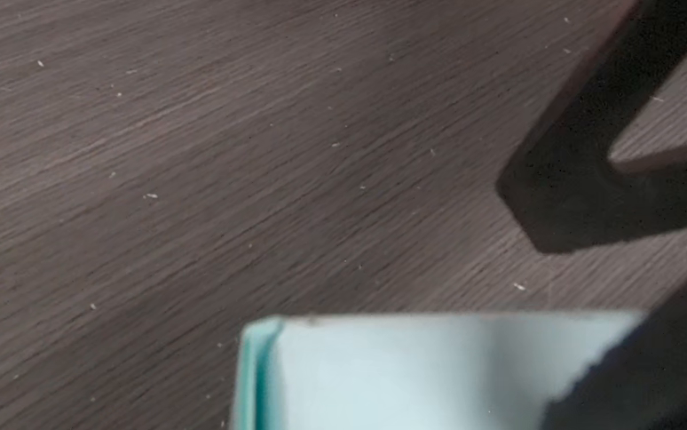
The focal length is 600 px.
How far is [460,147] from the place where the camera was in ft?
0.759

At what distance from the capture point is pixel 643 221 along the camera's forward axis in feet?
0.322

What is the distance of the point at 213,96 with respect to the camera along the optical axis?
0.218 metres

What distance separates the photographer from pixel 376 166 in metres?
0.217

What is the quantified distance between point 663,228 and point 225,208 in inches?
5.02

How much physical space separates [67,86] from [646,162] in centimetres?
18.4

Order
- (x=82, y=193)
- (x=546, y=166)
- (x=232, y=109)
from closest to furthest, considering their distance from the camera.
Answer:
(x=546, y=166) → (x=82, y=193) → (x=232, y=109)

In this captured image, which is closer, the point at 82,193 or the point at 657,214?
the point at 657,214

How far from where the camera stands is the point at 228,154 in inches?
8.06

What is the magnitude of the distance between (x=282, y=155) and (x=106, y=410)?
0.327 ft

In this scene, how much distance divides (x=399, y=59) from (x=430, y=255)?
89mm

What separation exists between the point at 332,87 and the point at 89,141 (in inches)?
3.68

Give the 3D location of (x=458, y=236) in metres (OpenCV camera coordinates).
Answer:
(0.037, 0.007, 0.207)

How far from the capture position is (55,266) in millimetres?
166

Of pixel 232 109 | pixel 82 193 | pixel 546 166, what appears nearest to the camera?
pixel 546 166

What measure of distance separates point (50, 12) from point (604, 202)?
0.696 ft

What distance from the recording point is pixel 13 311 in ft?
0.511

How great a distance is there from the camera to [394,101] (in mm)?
237

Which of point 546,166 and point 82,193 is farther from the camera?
point 82,193

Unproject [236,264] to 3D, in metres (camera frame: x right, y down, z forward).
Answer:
(-0.034, 0.014, 0.181)

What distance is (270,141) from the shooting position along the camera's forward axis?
0.212m

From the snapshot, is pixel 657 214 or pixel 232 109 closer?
pixel 657 214

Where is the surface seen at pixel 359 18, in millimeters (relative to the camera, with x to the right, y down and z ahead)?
(5, -79, 262)
